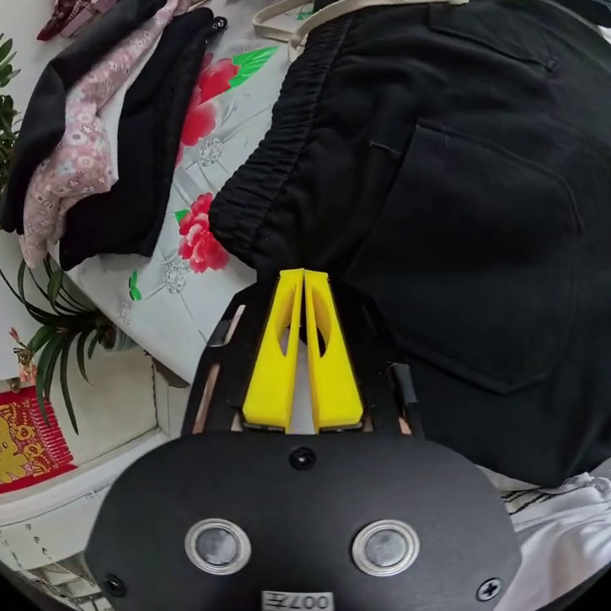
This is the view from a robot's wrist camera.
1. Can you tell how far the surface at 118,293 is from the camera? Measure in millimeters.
Roughly 266 mm
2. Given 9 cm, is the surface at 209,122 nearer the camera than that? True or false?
False
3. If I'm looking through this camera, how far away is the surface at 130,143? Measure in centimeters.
Roughly 16.2 cm
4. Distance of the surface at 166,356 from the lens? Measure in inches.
Roughly 9.8 in
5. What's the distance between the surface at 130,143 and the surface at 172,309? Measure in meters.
Roughly 0.180 m
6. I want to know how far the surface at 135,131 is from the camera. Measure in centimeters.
Roughly 16.3 cm
